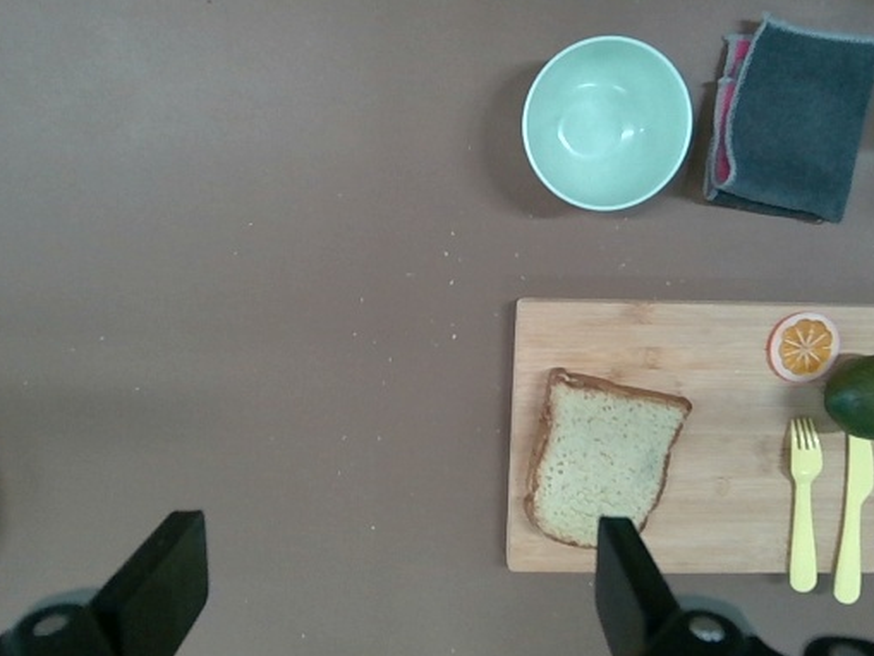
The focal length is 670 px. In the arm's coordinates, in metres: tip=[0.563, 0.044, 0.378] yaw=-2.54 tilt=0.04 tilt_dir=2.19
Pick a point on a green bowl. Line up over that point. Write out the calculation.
Green bowl: at (608, 105)
Going straight down, the gripper lands at: (432, 293)
Offset right in the image ~ 0.135 m
Offset up in the image ~ 0.144 m
Image right, in the arm's axes = (cos(yaw), sin(yaw)) = (cos(-2.54), sin(-2.54)) = (-0.824, -0.566)
Image up, in the arm's axes = (-sin(yaw), cos(yaw)) = (0.566, -0.824)
Move = offset right * image right + offset up * image up = 0.135 * (-0.824, -0.566) + 0.144 * (0.566, -0.824) = (-0.030, -0.195) m
Target = tip + move = (0.563, 0.044) + (-0.030, -0.195) = (0.533, -0.151) m
Distance to move = sqrt((-0.030)**2 + (-0.195)**2) = 0.197 m
Lined up before the move (within 0.02 m)? 0.197 >= 0.02, so no
